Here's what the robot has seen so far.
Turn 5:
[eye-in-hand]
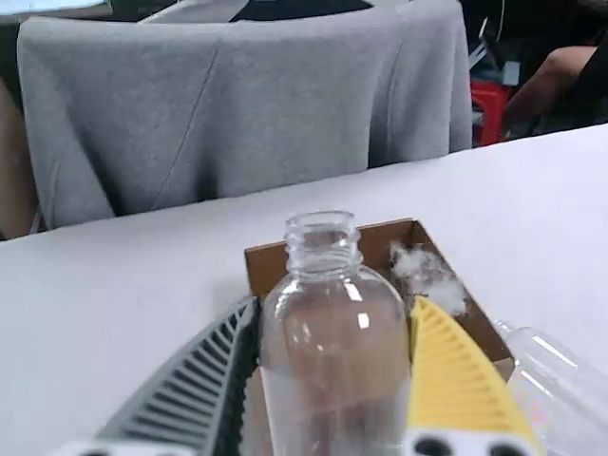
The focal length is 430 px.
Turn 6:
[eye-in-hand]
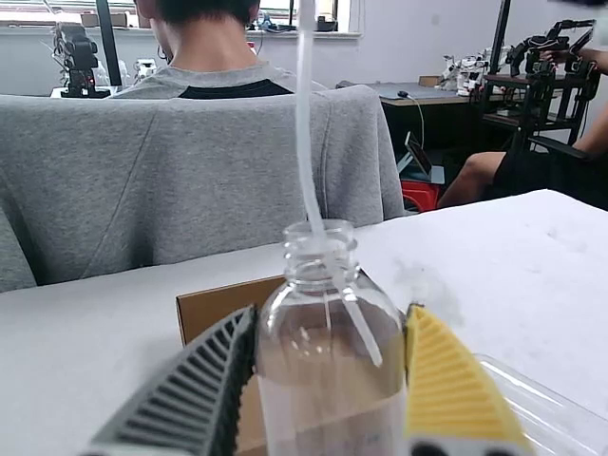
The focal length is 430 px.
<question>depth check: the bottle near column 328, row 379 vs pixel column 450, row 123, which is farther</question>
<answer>Pixel column 450, row 123.</answer>
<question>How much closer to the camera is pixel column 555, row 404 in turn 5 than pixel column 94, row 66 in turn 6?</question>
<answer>76.5 cm.</answer>
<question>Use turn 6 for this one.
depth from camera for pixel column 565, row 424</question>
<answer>29.6 cm.</answer>
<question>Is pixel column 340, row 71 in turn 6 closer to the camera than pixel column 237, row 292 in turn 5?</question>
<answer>No.</answer>
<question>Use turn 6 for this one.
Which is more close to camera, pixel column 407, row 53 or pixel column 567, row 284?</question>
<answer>Pixel column 567, row 284.</answer>
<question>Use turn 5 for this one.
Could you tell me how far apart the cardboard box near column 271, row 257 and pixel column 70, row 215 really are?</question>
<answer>27.6 cm.</answer>
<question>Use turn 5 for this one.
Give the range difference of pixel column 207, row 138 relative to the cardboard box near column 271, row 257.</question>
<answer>10.2 cm.</answer>
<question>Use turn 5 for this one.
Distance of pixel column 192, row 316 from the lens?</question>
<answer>37.8 cm.</answer>
